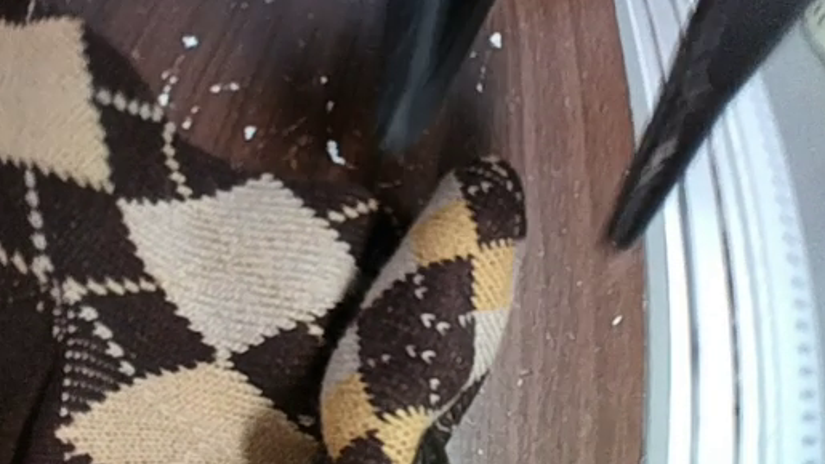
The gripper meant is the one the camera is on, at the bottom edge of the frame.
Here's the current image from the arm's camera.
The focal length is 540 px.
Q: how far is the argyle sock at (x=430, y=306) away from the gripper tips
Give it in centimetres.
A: 3.1 cm
